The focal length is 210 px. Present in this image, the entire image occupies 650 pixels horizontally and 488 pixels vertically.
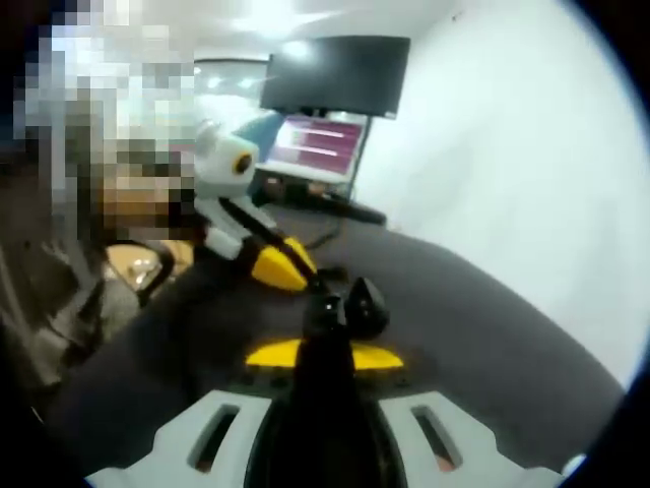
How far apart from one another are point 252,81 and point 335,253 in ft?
10.24

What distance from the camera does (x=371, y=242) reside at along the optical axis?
0.49m

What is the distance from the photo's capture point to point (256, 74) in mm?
2175

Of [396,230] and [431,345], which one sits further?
[396,230]

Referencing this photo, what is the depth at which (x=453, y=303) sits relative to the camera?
25.6 centimetres

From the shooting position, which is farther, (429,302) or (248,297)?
(429,302)

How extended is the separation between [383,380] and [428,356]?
0.10m

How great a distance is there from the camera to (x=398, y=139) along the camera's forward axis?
4.625ft

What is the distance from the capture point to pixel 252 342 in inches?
4.70

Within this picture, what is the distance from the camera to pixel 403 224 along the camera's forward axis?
123.0 centimetres

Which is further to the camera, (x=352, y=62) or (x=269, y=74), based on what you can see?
(x=269, y=74)

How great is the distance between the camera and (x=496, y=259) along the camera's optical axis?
1.755ft

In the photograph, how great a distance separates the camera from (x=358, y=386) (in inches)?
2.70

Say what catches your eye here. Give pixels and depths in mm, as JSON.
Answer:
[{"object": "monitor", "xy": [335, 73], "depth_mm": 639}, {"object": "open black charging case", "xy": [364, 307], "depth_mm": 106}, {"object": "table", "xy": [488, 336], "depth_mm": 182}]

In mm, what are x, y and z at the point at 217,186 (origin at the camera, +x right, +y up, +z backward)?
(-110, 61, -194)

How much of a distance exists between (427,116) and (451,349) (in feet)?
4.45

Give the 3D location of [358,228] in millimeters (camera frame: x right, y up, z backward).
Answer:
(97, 53, -641)

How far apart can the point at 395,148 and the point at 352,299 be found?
5.321 feet
